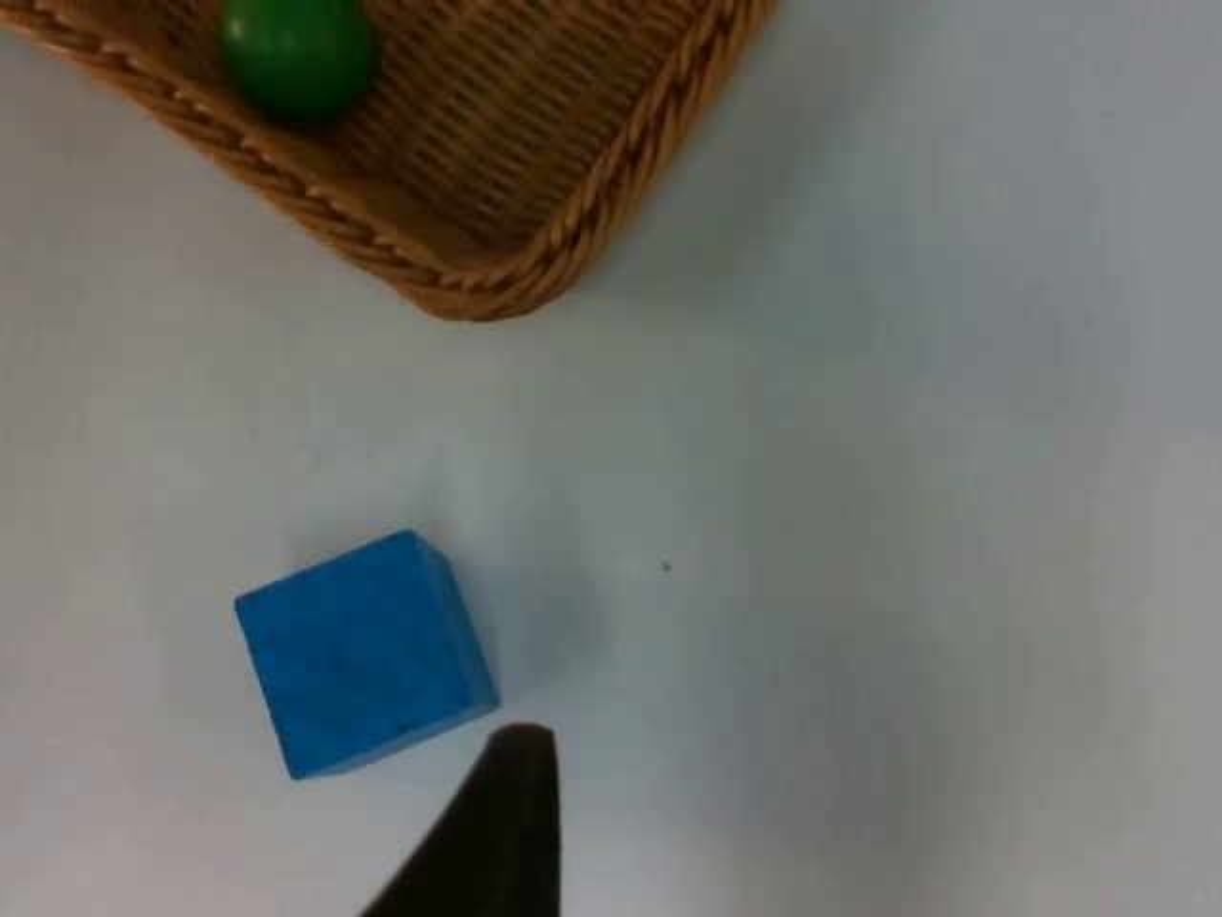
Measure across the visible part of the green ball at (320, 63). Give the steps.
True size: about 4.4 cm
Edge pixels: (224, 63), (375, 63)
Size in pixels = 375 - 224 = 151 px
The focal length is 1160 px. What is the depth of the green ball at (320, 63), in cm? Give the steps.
Distance from the camera = focal length * true size / size in pixels = 1160 * 4.4 / 151 = 33.8 cm
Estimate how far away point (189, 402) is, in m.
0.369
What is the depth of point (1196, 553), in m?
0.341
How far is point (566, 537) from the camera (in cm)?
35.3
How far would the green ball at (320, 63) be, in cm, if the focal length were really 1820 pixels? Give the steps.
Distance from the camera = focal length * true size / size in pixels = 1820 * 4.4 / 151 = 53.0 cm
